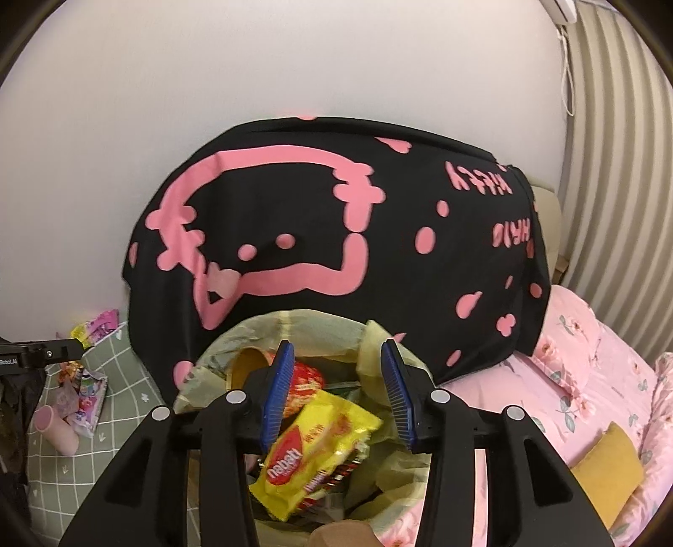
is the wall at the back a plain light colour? Yes, it's a plain light wall.
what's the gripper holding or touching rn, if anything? It doesn't look like it's holding anything; the jaws are open.
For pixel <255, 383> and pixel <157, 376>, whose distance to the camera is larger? pixel <157, 376>
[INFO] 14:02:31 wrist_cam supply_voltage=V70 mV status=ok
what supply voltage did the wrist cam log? The log shows a supply voltage of V70 mV.
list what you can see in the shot A lined bin or bag with wrappers in it, a black cloth with pink shapes, pink floral bedding, a yellow cushion, a pleated curtain, a pink cup-like object and some colourful packets.
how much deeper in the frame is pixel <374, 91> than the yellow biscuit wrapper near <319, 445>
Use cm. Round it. about 18 cm
